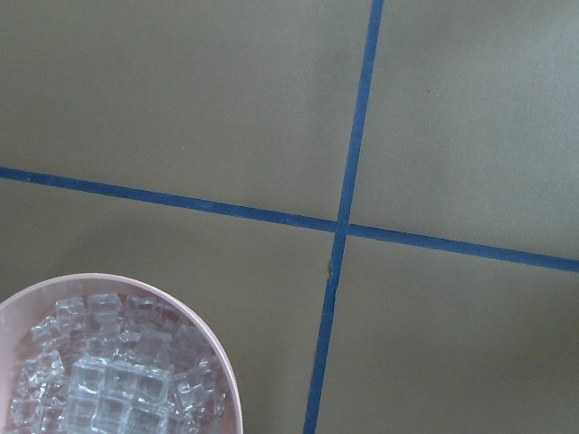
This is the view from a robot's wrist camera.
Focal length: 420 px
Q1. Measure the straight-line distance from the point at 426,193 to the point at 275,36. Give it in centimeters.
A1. ~20.1 centimeters

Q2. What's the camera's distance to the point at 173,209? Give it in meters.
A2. ~0.376 meters

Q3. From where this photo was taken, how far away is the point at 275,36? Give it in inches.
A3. ~15.4 inches

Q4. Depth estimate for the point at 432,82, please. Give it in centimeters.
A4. ~37.8 centimeters

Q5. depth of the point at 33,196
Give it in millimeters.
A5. ~383 millimeters

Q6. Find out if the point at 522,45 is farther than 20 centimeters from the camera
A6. yes

